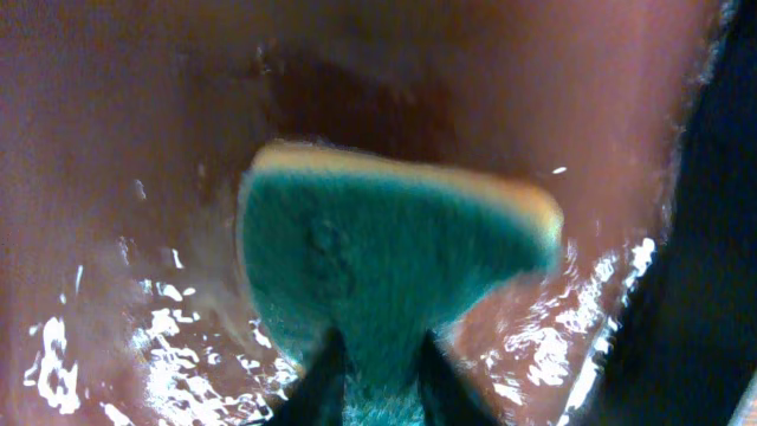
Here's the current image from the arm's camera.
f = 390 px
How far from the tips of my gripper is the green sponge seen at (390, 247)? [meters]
Something like 0.031 m.
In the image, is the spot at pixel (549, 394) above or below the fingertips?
In the image, the spot at pixel (549, 394) is below the fingertips.
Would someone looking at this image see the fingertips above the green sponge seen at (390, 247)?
No.
